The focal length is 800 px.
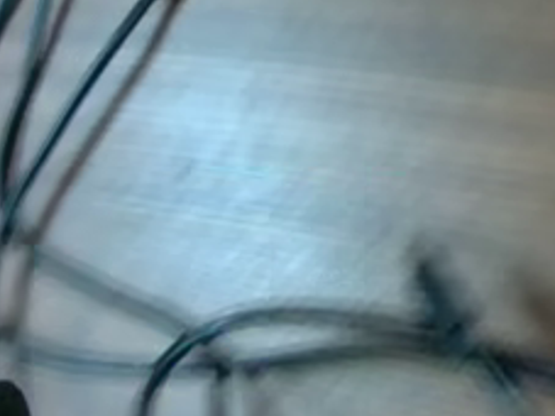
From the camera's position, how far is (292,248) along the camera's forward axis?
20.2cm

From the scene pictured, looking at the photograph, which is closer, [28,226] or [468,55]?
[468,55]

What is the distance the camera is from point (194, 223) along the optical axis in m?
0.216

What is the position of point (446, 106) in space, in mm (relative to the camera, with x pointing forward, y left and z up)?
(189, -41, 25)

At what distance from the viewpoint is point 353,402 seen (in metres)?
0.187

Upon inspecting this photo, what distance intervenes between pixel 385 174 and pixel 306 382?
0.173 ft

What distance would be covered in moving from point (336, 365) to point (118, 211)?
77 mm

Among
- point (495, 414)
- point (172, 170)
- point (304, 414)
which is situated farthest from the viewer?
point (172, 170)

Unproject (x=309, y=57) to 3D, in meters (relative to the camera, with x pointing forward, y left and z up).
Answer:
(0.210, -0.009, 0.040)

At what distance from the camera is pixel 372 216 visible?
0.633 ft

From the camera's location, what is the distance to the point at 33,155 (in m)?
0.247

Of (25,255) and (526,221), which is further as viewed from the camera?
(25,255)

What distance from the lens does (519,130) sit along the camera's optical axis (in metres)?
0.179

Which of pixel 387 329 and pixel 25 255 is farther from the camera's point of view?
pixel 25 255

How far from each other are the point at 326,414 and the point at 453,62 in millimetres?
89

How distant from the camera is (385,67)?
0.652 ft

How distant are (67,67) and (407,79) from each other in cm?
10.8

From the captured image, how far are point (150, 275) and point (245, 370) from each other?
0.038m

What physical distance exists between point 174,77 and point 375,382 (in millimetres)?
102

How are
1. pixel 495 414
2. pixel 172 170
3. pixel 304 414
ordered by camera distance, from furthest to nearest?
pixel 172 170, pixel 304 414, pixel 495 414

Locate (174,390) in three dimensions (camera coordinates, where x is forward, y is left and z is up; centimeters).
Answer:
(21.0, 2.4, -4.5)

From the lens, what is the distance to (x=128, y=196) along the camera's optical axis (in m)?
0.228

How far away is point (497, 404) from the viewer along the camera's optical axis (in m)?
0.171
